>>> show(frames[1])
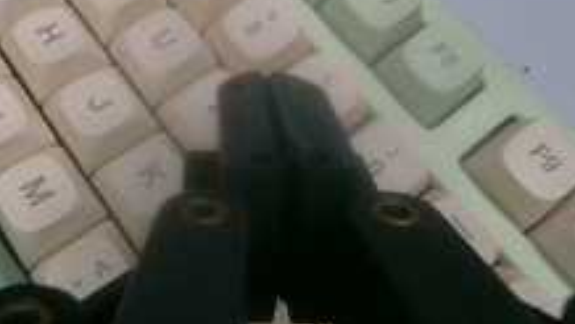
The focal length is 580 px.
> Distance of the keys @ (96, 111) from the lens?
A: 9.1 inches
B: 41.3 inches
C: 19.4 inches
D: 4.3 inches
D
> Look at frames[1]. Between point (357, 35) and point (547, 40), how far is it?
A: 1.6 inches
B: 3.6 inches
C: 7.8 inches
B
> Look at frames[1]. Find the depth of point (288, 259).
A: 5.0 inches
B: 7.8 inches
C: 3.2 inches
C
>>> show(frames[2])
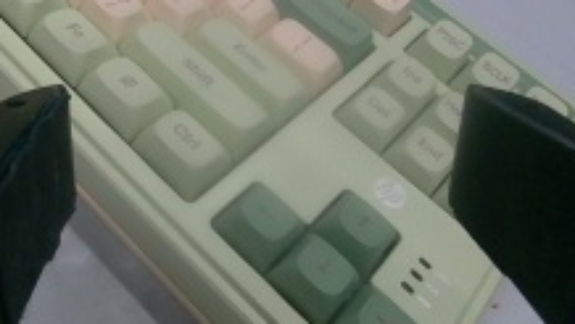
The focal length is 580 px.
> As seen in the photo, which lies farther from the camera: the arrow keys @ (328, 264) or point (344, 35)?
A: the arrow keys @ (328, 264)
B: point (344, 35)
B
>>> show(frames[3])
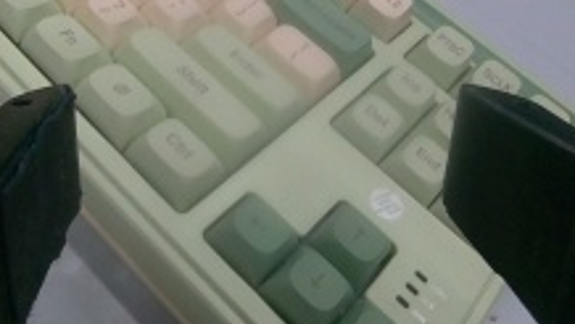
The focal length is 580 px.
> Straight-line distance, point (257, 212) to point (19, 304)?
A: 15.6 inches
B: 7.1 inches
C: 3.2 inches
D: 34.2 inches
C
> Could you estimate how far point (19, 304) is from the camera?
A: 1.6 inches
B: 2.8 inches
B
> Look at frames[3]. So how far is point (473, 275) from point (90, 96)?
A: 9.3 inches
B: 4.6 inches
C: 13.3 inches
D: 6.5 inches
B
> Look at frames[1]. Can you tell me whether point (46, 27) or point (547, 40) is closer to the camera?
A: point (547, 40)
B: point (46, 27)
B
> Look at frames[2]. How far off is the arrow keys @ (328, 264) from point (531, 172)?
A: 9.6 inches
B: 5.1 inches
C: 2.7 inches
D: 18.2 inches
C
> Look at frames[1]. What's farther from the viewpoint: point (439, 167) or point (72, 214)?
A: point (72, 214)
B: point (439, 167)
B
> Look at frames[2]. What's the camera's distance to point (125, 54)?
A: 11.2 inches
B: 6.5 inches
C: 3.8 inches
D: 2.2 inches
B
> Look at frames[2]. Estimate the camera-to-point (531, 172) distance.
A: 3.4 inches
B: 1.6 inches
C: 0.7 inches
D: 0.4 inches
A
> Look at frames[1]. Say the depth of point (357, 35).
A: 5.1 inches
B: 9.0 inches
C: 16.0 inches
A
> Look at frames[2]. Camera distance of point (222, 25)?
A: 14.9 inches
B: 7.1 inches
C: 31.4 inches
B
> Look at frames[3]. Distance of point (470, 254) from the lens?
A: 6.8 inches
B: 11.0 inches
A
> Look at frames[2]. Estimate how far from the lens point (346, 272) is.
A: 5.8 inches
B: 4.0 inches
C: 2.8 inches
A
